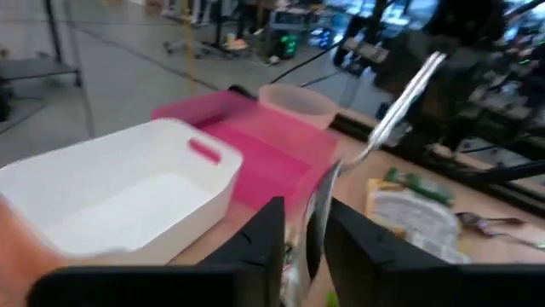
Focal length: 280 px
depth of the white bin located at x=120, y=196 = 341 millimetres
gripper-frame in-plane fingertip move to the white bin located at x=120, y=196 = Left: 203 millimetres and down: 108 millimetres
